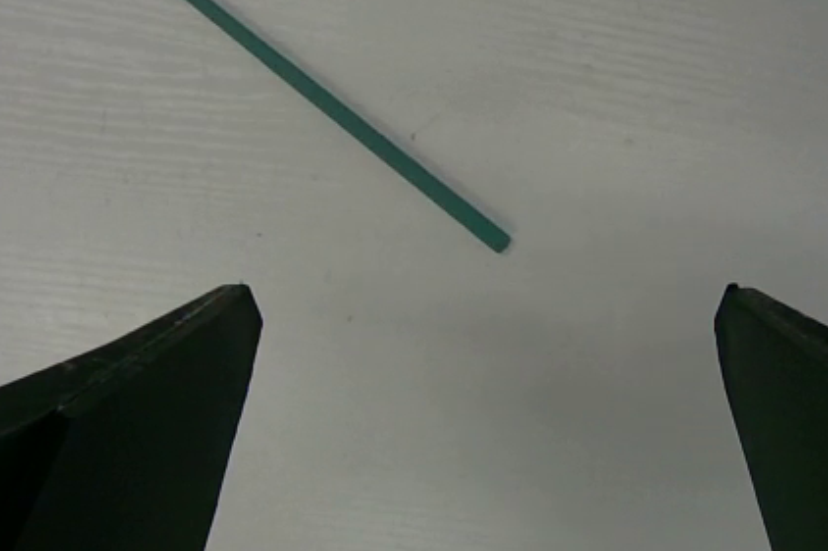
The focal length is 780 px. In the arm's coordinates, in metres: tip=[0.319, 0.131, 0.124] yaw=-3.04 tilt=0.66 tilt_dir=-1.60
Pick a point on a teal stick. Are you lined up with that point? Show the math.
Teal stick: pixel (399, 159)
Where the gripper would land, going straight down: (451, 185)
Offset right in the image ≈ -0.017 m
Offset up in the image ≈ 0.010 m
Image right, in the arm's axes = (cos(yaw), sin(yaw)) = (cos(-3.04), sin(-3.04)) = (-0.995, -0.101)
Image up, in the arm's axes = (-sin(yaw), cos(yaw)) = (0.101, -0.995)
Move = offset right × image right + offset up × image up = -0.017 × (-0.995, -0.101) + 0.010 × (0.101, -0.995) = (0.018, -0.008) m
New position = tip + move = (0.319, 0.131) + (0.018, -0.008) = (0.337, 0.123) m
Length of the move = √(0.018² + (-0.008)²) = 0.01970 m
Lined up (within 0.02 m)? 0.01970 < 0.02, so yes
